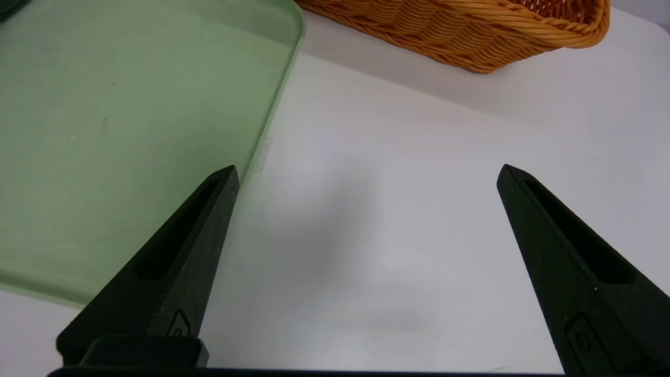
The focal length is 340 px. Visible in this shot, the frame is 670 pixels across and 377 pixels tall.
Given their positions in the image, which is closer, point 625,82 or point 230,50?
point 230,50

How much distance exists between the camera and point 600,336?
2.57 inches

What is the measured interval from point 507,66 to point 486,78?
0.033m

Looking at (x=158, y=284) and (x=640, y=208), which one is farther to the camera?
(x=640, y=208)

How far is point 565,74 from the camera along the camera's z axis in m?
0.342

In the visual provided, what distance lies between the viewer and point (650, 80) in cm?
36.6

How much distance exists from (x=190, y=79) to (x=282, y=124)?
0.077m

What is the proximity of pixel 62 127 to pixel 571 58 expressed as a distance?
18.07 inches

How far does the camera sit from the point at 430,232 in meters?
0.254

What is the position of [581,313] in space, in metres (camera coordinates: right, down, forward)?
(0.051, 0.026, 0.071)

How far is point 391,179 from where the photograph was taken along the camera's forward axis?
0.863 feet

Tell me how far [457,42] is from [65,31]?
0.301 meters

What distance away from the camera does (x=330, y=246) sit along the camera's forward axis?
237mm

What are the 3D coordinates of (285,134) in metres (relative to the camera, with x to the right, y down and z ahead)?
(-0.039, -0.043, 0.258)

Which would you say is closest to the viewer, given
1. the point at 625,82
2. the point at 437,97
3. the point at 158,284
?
the point at 158,284

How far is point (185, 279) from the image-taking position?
0.246ft

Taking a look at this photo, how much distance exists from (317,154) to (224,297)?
4.66 inches

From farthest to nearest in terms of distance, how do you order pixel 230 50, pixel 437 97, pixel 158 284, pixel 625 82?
pixel 625 82
pixel 437 97
pixel 230 50
pixel 158 284

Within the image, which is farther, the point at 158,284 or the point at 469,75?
the point at 469,75

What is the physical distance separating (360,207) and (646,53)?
1.289 feet

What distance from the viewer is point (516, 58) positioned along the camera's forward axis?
278 millimetres

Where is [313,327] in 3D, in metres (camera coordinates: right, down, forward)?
(-0.015, 0.087, 0.217)

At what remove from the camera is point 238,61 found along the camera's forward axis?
0.883 feet
